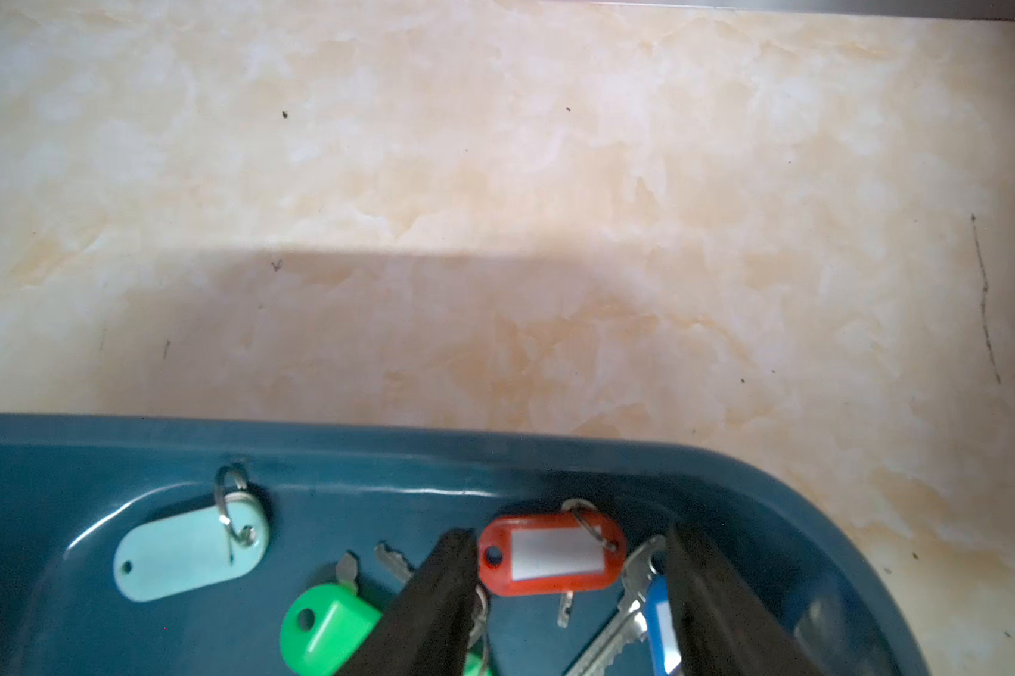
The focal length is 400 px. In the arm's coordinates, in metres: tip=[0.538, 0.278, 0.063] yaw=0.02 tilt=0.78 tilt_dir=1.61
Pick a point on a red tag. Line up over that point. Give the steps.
Red tag: at (551, 555)
Going straight down, the gripper lands at: (570, 536)
Gap right in the picture ≈ -0.006 m
Gap up in the picture ≈ -0.005 m
Picture right, in the arm's axes = (cos(yaw), sin(yaw)) = (cos(0.02), sin(0.02)) = (1.000, 0.020)
Picture up, in the arm's axes = (-sin(yaw), cos(yaw)) = (-0.020, 1.000)
Move = gap right × picture right + gap up × picture up = -0.006 × (1.000, 0.020) + (-0.005) × (-0.020, 1.000) = (-0.006, -0.005) m
Target = tip + move = (0.538, 0.278) + (-0.006, -0.005) = (0.532, 0.273) m
Length of the move = √((-0.006)² + (-0.005)²) = 0.008 m
Lined up before the move (within 0.02 m)? 0.008 < 0.02, so yes
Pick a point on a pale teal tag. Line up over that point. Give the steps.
Pale teal tag: at (189, 553)
Going straight down, the gripper lands at: (570, 536)
Gap right in the picture ≈ -0.123 m
Gap up in the picture ≈ -0.007 m
Picture right, in the arm's axes = (cos(yaw), sin(yaw)) = (cos(0.02), sin(0.02)) = (1.000, 0.020)
Picture up, in the arm's axes = (-sin(yaw), cos(yaw)) = (-0.020, 1.000)
Move = gap right × picture right + gap up × picture up = -0.123 × (1.000, 0.020) + (-0.007) × (-0.020, 1.000) = (-0.123, -0.009) m
Target = tip + move = (0.538, 0.278) + (-0.123, -0.009) = (0.415, 0.269) m
Length of the move = √((-0.123)² + (-0.009)²) = 0.123 m
Lined up before the move (within 0.02 m)? 0.123 ≥ 0.02, so no
